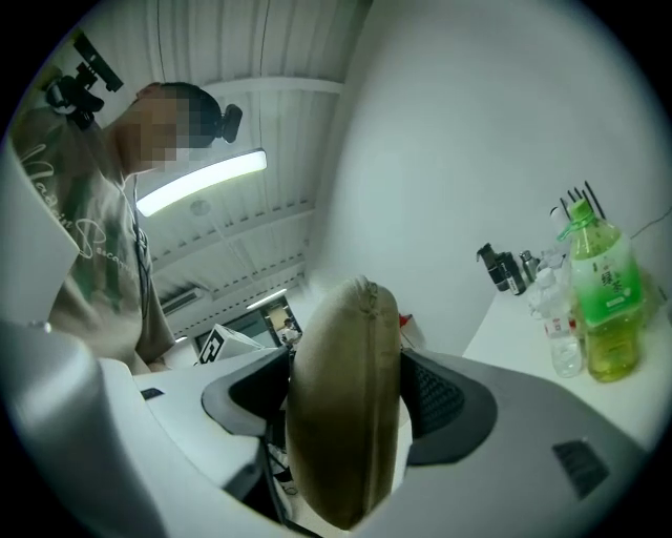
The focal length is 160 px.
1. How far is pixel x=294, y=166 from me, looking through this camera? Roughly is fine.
about 172 centimeters
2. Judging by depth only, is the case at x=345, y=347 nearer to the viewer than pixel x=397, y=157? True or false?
true
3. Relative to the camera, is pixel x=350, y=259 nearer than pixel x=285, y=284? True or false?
true
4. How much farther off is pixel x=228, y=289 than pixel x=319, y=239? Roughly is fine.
about 50 centimeters
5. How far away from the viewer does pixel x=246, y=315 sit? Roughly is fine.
about 468 centimeters
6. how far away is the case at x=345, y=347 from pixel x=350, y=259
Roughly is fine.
about 210 centimeters
